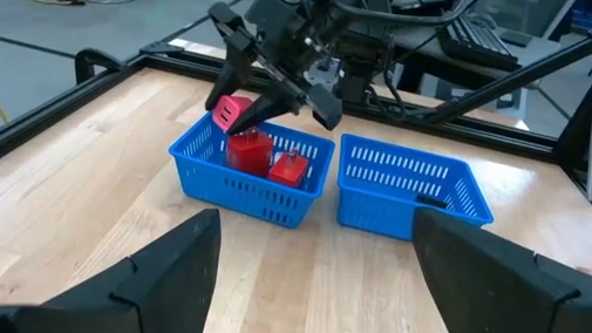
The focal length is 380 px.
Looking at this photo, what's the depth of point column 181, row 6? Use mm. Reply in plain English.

Point column 181, row 6 has a depth from the camera of 4150 millimetres.

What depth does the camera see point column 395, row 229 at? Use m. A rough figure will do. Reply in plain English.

In camera coordinates, point column 395, row 229 has a depth of 0.40 metres.

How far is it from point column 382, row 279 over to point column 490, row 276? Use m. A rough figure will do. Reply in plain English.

A string stretched from point column 382, row 279 to point column 490, row 276 would measure 0.30 metres.

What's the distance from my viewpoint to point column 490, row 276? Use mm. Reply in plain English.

Measured from the camera, point column 490, row 276 is 75 millimetres away.

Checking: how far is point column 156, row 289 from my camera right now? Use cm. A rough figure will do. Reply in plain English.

From the lens, point column 156, row 289 is about 6 centimetres away.

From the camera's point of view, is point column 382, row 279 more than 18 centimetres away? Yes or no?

Yes.

